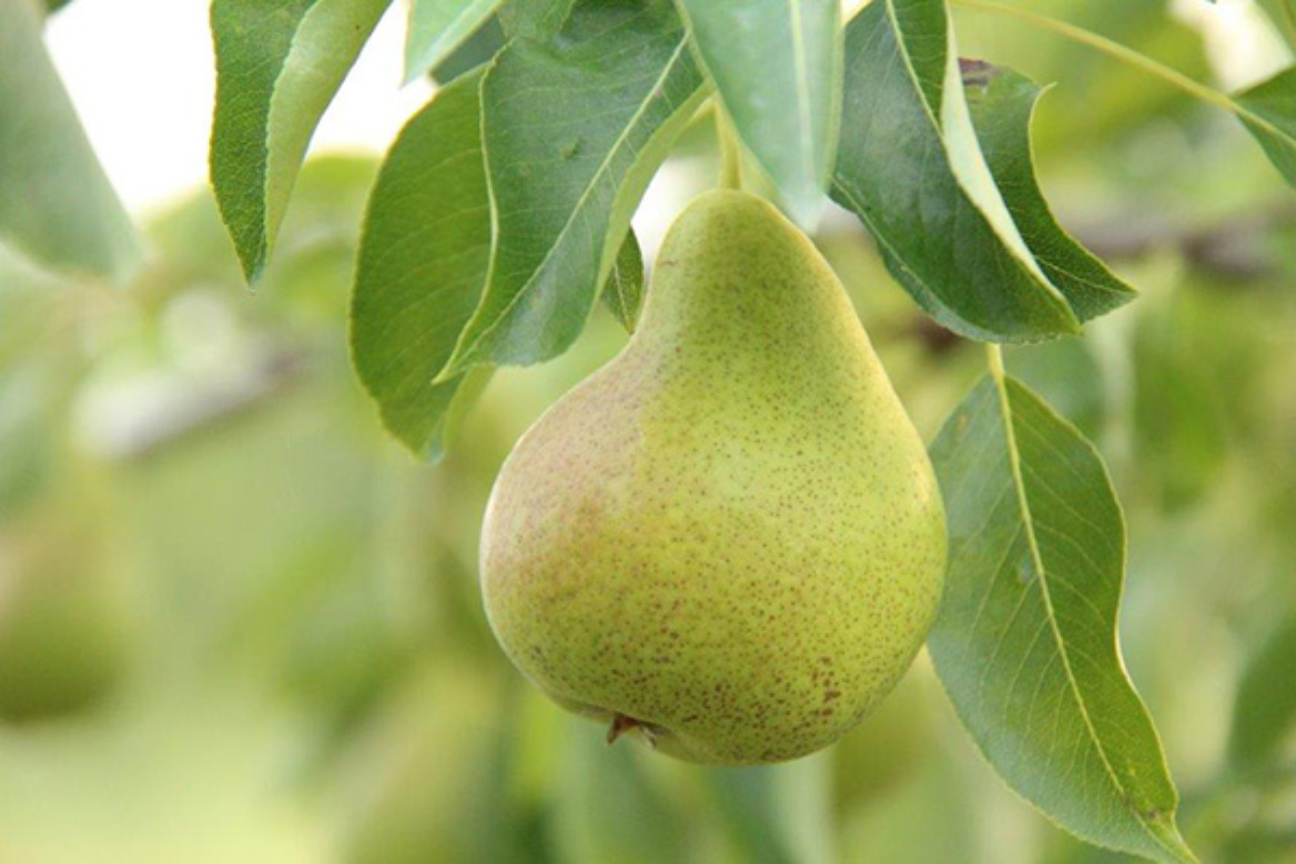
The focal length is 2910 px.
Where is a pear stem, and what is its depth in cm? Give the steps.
Pixel: (729, 152)
Edge pixels: (718, 102), (735, 189)
Apparent size = √((735 - 718)² + (189 - 102)²) = 89 px
Real size ≈ 1.6 cm
Distance = focal length · real size / apparent size = 2910 · 1.6 / 89 = 52.3 cm
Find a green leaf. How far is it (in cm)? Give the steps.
Pixel: (424, 264)
Edge pixels: (398, 437), (454, 83)
Apparent size = √((454 - 398)² + (437 - 83)²) = 358 px
Real size ≈ 6.0 cm
Distance = focal length · real size / apparent size = 2910 · 6.0 / 358 = 48.8 cm
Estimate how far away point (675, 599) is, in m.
0.449
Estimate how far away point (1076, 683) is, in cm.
50.6
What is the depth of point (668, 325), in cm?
49.1
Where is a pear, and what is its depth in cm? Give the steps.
Pixel: (722, 510)
Edge pixels: (679, 757), (770, 208)
Apparent size = √((770 - 679)² + (757 - 208)²) = 556 px
Real size ≈ 8.8 cm
Distance = focal length · real size / apparent size = 2910 · 8.8 / 556 = 46.1 cm
